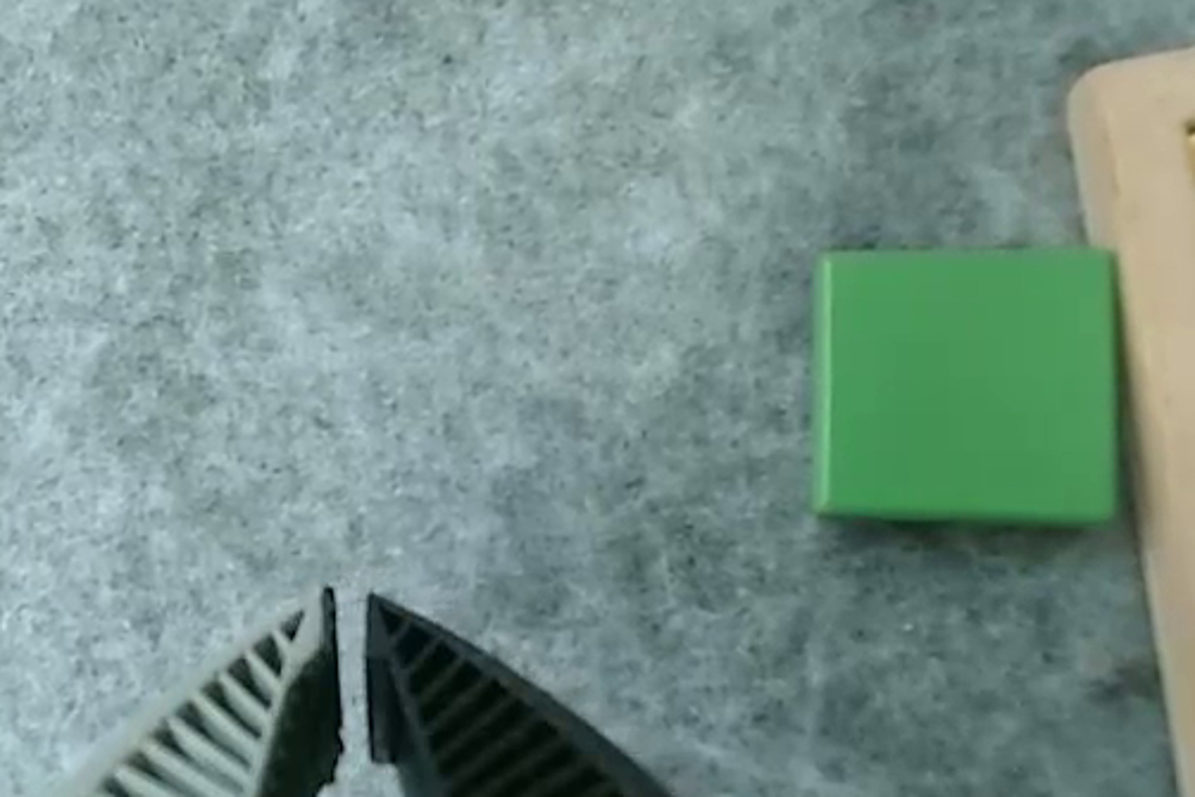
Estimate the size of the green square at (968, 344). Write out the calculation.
True size ≈ 3.3 cm
Opposite edges: (968, 250), (968, 519)
Apparent size = 519 − 250 = 269 px
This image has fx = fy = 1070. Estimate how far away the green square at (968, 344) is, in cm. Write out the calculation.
Depth = focal length × true size / apparent size = 1070 × 3.3 / 269 = 13.1 cm
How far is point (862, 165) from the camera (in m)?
0.142
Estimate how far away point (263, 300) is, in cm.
15.8
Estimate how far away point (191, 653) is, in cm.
15.5
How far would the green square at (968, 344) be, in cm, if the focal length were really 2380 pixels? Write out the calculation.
Depth = focal length × true size / apparent size = 2380 × 3.3 / 269 = 29.2 cm
